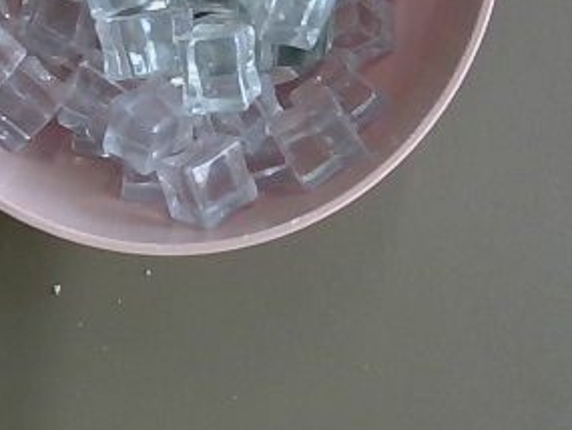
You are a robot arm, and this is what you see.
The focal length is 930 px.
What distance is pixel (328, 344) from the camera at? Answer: The distance from the camera to pixel (328, 344) is 37.8 cm.
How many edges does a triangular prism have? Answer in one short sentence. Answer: A triangular prism has nine edges.
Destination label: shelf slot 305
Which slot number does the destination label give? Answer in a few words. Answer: Slot 305
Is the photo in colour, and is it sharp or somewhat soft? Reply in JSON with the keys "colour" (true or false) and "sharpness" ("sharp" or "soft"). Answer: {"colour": true, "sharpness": "soft"}
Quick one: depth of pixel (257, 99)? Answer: The camera is separated from pixel (257, 99) by 29.5 cm.
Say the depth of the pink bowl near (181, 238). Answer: The z-distance from the camera to the pink bowl near (181, 238) is 28.3 cm.
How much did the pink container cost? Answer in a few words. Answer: Can't tell from the photo
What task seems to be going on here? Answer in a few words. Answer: Possibly handling clear cubes in a bowl
